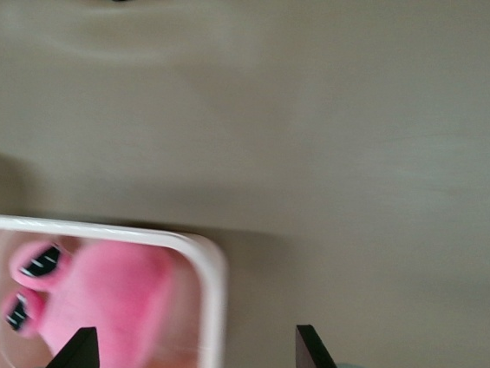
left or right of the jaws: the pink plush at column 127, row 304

To line up with the pink plush at column 127, row 304, the gripper must shift left.

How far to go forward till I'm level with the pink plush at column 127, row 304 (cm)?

The approach-axis offset between the TCP and the pink plush at column 127, row 304 is 21.5 centimetres.

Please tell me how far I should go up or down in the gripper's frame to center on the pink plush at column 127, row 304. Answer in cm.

The TCP, moving up or down in the gripper frame to center on the pink plush at column 127, row 304, needs to go 7.4 centimetres down.

